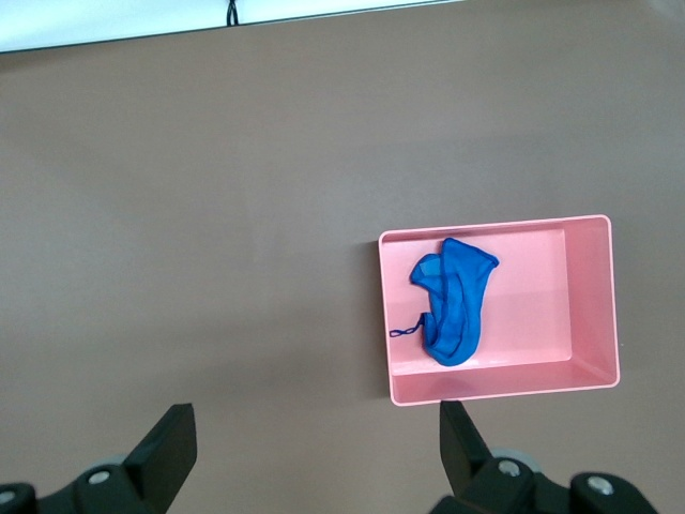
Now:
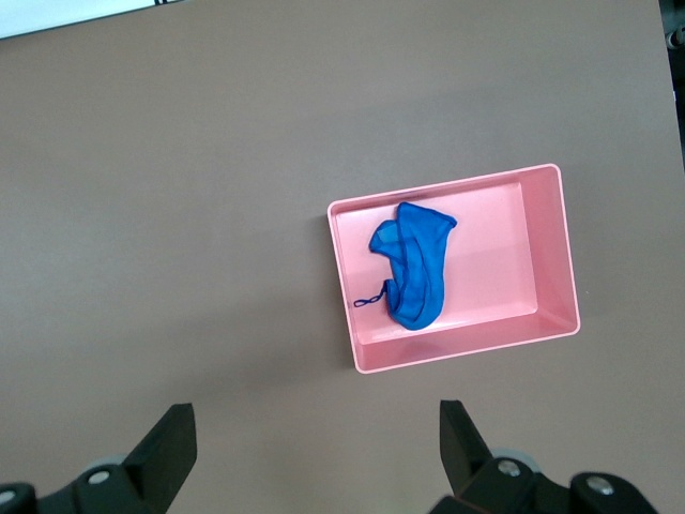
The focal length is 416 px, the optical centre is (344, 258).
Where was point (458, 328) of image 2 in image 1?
[492, 368]
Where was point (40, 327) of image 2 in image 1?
[73, 325]
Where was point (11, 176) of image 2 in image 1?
[66, 174]
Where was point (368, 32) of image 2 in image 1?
[429, 71]
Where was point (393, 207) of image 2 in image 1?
[437, 241]
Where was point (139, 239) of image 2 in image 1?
[183, 248]
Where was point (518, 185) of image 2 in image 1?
[562, 233]
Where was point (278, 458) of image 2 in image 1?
[296, 484]
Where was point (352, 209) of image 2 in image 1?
[399, 239]
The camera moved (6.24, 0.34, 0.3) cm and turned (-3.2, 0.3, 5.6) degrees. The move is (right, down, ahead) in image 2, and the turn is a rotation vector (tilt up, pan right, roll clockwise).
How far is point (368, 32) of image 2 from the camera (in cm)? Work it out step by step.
Match in image 1: (429, 71)
Lens distortion: small
With the camera's turn undone = (429, 71) rotated by (3.2, -0.3, -5.6) degrees = (409, 35)
Disparity in x = 409 − 368 = 41 px
Pixels from centre = 409 − 344 = 65 px
Depth = (focal length × move right − pixels from centre × move ahead) / disparity = (416 × 6.24 − 65 × 0.3) / 41 = (2595.84 − 19.5) / 41 = 2576.34 / 41 = 62.8 cm
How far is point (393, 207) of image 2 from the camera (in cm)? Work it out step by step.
Match in image 1: (437, 241)
Lens distortion: small
With the camera's turn undone = (437, 241) rotated by (3.2, -0.3, -5.6) degrees = (432, 209)
Disparity in x = 432 − 393 = 39 px
Pixels from centre = 432 − 344 = 88 px
Depth = (focal length × move right − pixels from centre × move ahead) / disparity = (416 × 6.24 − 88 × 0.3) / 39 = (2595.84 − 26.4) / 39 = 2569.44 / 39 = 65.9 cm
